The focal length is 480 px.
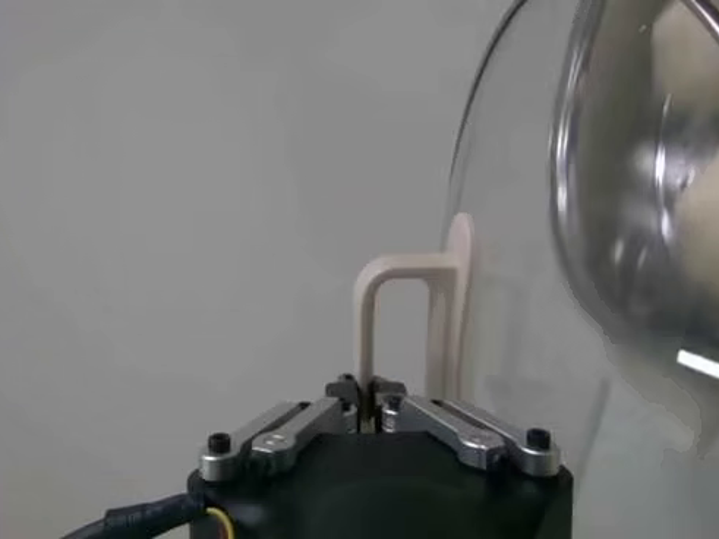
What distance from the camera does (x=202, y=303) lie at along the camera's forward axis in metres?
0.558

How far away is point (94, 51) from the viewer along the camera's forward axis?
49.2 centimetres

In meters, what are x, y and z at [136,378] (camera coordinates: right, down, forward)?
(-0.274, 0.134, 0.576)

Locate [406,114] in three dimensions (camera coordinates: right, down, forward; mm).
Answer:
(49, -164, 517)

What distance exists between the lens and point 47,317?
555 mm

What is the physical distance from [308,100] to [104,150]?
0.230 metres

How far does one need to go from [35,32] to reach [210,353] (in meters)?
0.392

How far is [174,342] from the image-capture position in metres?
0.567

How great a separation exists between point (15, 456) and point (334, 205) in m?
0.524

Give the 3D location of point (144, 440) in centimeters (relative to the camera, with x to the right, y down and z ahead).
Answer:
(-27.4, 21.7, 59.5)

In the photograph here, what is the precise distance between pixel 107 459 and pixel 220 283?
0.284m

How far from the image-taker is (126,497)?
2.001 feet

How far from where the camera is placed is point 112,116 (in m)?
0.507

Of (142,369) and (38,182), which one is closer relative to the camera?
(38,182)

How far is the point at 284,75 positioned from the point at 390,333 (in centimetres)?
30.9

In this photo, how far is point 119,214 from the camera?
0.531 meters

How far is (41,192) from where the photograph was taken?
0.522 m

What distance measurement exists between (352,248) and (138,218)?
0.802 ft

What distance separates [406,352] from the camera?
0.578 m

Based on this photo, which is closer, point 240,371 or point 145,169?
point 145,169
